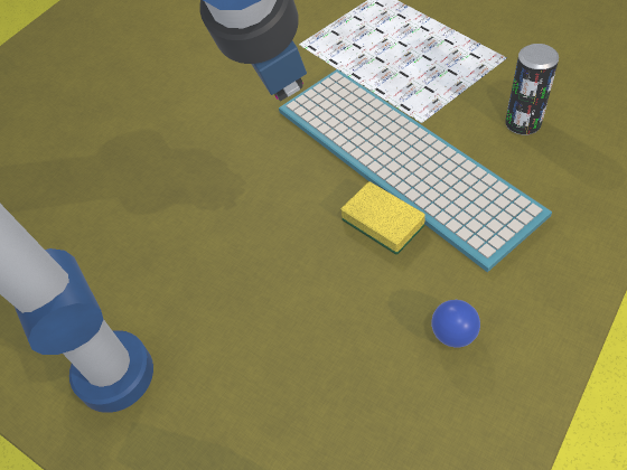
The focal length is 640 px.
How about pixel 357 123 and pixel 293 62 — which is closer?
pixel 293 62

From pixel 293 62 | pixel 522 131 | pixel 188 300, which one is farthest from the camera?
pixel 522 131

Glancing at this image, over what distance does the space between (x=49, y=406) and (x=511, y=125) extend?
75.1 cm

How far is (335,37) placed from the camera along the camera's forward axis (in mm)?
1154

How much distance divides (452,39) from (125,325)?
729 millimetres

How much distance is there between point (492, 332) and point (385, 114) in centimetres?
39.3

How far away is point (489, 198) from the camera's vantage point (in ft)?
2.917

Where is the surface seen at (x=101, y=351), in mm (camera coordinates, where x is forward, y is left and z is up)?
(707, 235, -130)

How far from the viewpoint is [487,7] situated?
3.817ft

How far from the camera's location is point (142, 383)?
2.527 ft

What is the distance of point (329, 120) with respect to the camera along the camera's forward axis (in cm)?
100.8

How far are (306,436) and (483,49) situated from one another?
721mm

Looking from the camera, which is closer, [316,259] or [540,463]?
[540,463]

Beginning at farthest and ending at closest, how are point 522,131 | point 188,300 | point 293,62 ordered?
point 522,131, point 188,300, point 293,62

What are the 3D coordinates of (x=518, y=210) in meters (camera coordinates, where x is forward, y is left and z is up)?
(0.872, -0.278, 0.033)

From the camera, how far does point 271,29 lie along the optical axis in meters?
0.488

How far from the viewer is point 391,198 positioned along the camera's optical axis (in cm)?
89.2

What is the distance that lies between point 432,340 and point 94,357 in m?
0.398

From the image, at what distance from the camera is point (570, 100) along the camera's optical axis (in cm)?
100.8

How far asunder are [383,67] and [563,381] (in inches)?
23.49

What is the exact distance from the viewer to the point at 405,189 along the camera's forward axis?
2.993ft

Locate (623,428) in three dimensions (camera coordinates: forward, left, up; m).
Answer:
(1.394, -0.664, -0.414)

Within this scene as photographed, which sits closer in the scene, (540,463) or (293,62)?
(293,62)
